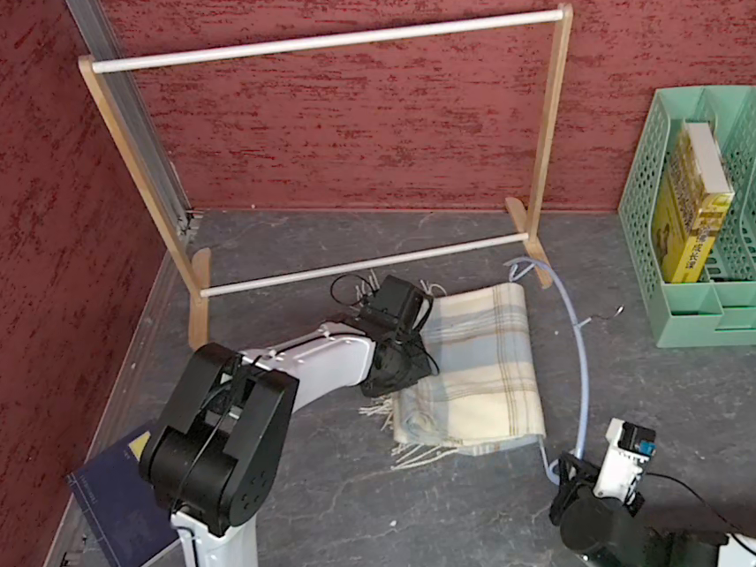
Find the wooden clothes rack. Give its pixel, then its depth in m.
(203, 293), 1.087 m
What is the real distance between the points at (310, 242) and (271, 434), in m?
0.714
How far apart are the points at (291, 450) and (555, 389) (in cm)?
40.8
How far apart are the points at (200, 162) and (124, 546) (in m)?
0.659
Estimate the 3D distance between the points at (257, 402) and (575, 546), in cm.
33.4
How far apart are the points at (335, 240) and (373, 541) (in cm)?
55.7
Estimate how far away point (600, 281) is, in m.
1.134
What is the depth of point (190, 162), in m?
1.178
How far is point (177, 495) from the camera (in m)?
0.512
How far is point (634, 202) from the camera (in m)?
1.159
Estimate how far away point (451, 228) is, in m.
1.216
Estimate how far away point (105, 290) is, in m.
1.028
